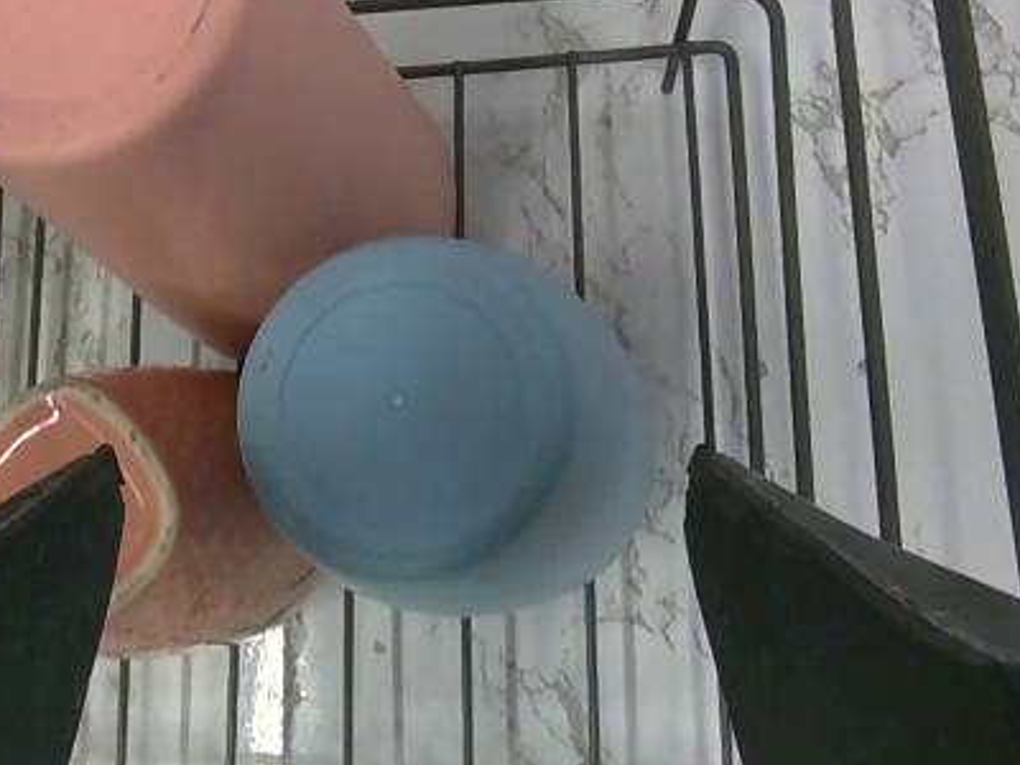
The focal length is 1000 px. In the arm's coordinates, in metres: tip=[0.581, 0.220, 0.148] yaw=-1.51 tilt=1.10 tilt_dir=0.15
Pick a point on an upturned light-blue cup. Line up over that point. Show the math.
Upturned light-blue cup: pixel (432, 416)
Spot straight below the gripper: (400, 480)
Offset right in the image ≈ 0.006 m
Offset up in the image ≈ 0.009 m
Image right, in the arm's axes = (cos(yaw), sin(yaw)) = (cos(-1.51), sin(-1.51)) = (0.061, -0.998)
Image up, in the arm's axes = (-sin(yaw), cos(yaw)) = (0.998, 0.061)
Move = offset right · image right + offset up · image up = 0.006 · (0.061, -0.998) + 0.009 · (0.998, 0.061) = (0.009, -0.005) m
Goal = tip + move = (0.581, 0.220) + (0.009, -0.005) = (0.590, 0.215) m
Distance to move = √(0.009² + (-0.005)²) = 0.010 m
Already lined up (within 0.02 m)? 0.010 < 0.02, so yes
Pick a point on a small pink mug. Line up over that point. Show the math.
Small pink mug: pixel (220, 524)
Spot straight below the gripper: (400, 480)
Offset right in the image ≈ -0.038 m
Offset up in the image ≈ -0.005 m
Image right, in the arm's axes = (cos(yaw), sin(yaw)) = (cos(-1.51), sin(-1.51)) = (0.061, -0.998)
Image up, in the arm's axes = (-sin(yaw), cos(yaw)) = (0.998, 0.061)
Move = offset right · image right + offset up · image up = -0.038 · (0.061, -0.998) + (-0.005) · (0.998, 0.061) = (-0.007, 0.038) m
Goal = tip + move = (0.581, 0.220) + (-0.007, 0.038) = (0.574, 0.258) m
Distance to move = √((-0.007)² + 0.038²) = 0.039 m
Already lined up (within 0.02 m)? 0.039 ≥ 0.02, so no
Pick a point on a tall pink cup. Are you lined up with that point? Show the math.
Tall pink cup: pixel (138, 47)
Spot straight below the gripper: (400, 480)
Offset right in the image ≈ -0.031 m
Offset up in the image ≈ 0.059 m
Image right, in the arm's axes = (cos(yaw), sin(yaw)) = (cos(-1.51), sin(-1.51)) = (0.061, -0.998)
Image up, in the arm's axes = (-sin(yaw), cos(yaw)) = (0.998, 0.061)
Move = offset right · image right + offset up · image up = -0.031 · (0.061, -0.998) + 0.059 · (0.998, 0.061) = (0.057, 0.035) m
Goal = tip + move = (0.581, 0.220) + (0.057, 0.035) = (0.638, 0.255) m
Distance to move = √(0.057² + 0.035²) = 0.067 m
Lined up (within 0.02 m)? 0.067 ≥ 0.02, so no
